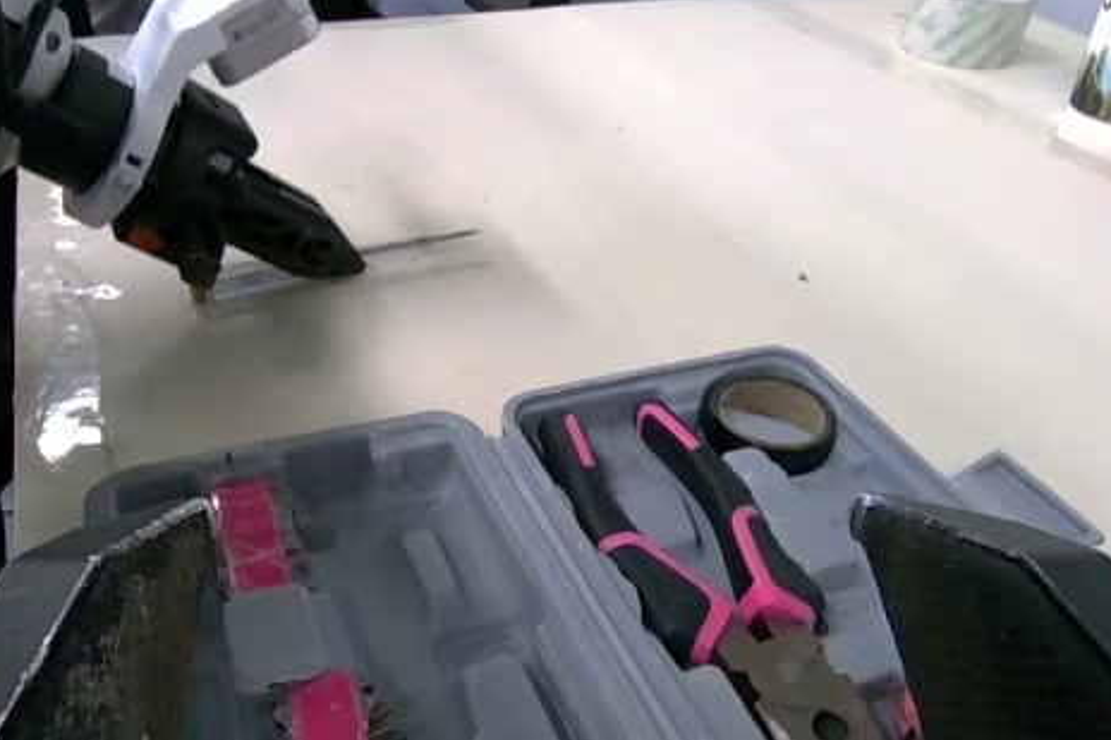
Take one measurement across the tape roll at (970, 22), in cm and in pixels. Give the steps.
Real span: about 7.2 cm
Endpoints: (914, 5), (1022, 38)
Span in the image = sqrt((1022 - 914)^2 + (38 - 5)^2) = 113 px
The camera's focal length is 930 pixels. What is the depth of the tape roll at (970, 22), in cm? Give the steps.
Depth = focal length * real span / span in the image = 930 * 7.2 / 113 = 59.3 cm
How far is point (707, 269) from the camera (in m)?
0.405
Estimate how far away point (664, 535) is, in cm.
26.5
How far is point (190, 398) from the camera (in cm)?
33.6
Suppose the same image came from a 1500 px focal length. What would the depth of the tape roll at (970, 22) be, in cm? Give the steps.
Depth = focal length * real span / span in the image = 1500 * 7.2 / 113 = 95.6 cm
